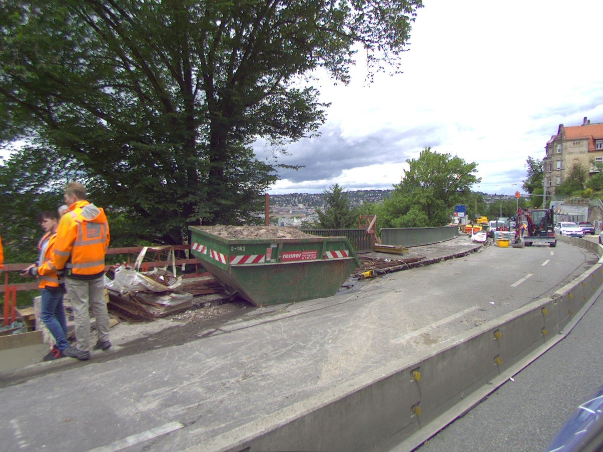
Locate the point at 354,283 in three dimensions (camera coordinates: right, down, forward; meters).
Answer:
(1.33, 1.38, 9.45)

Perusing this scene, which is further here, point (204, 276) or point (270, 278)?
point (204, 276)

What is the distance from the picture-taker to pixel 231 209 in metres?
12.4

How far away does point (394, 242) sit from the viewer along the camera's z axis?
1891 centimetres

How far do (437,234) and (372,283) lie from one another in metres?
17.6

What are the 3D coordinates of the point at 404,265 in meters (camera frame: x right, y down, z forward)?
(3.56, 1.32, 13.05)

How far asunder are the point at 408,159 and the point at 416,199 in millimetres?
5899

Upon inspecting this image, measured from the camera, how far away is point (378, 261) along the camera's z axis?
12.5 m

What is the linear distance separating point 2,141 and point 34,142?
2.89 feet

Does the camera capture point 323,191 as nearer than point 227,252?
No

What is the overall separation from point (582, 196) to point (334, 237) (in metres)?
65.2

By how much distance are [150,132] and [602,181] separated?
244 ft

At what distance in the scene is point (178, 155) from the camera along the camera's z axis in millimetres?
10434

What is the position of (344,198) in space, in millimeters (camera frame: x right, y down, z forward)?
(4731, -2946, 41584)

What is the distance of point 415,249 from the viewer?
18.6 metres

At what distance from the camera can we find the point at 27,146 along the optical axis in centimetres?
1165

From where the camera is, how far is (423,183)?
40967 mm

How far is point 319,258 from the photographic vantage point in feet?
24.9

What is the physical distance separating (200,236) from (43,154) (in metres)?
6.97

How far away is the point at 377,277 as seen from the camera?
10619 millimetres

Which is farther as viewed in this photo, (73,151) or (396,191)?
(396,191)

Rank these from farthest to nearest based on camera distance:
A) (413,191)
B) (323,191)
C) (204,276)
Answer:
1. (323,191)
2. (413,191)
3. (204,276)

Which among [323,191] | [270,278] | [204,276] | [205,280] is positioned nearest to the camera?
[270,278]
